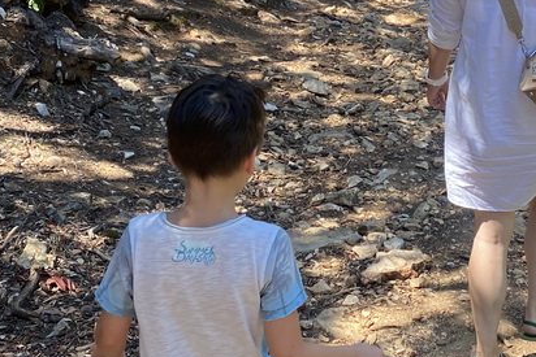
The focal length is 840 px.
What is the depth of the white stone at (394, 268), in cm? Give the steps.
Edges: (361, 271), (428, 260)
True span ~ 30.3 cm
Span in the image = sqrt((428 - 361)**2 + (271 - 260)**2) = 68 px
Depth = focal length * true span / span in the image = 840 * 30.3 / 68 = 374.3 cm
